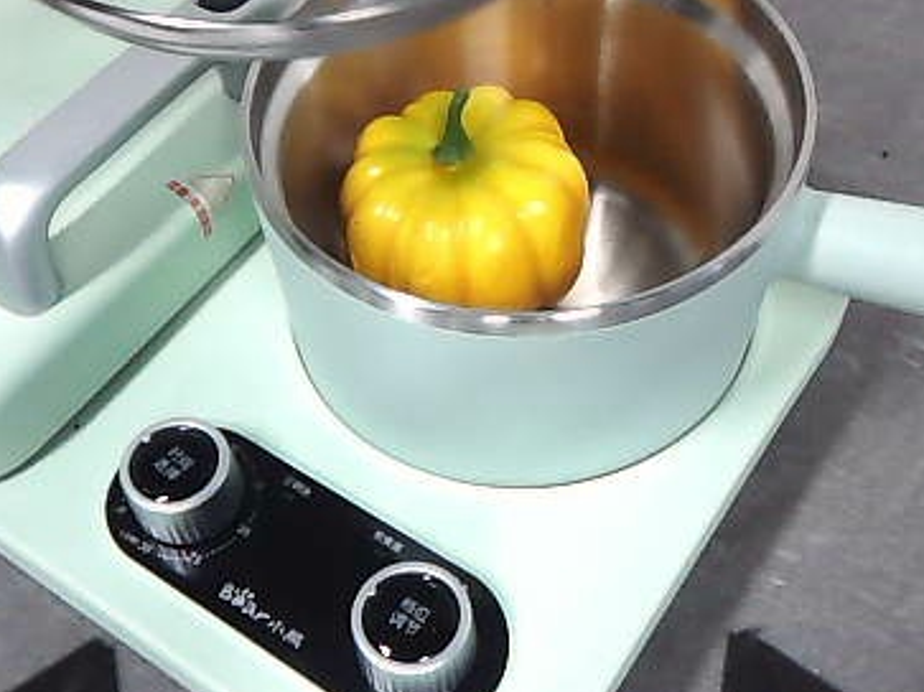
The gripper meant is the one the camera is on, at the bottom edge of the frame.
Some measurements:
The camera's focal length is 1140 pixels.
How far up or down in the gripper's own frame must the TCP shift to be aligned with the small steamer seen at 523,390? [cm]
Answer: The up/down offset of the small steamer seen at 523,390 from the tool axis, in gripper coordinates, is 3.5 centimetres down.
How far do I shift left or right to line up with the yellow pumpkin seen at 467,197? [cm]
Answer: Roughly 1.6 centimetres right.
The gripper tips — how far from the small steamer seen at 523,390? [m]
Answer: About 0.185 metres from the small steamer seen at 523,390.
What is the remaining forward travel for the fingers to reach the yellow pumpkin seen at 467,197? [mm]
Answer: About 241 millimetres along the axis.
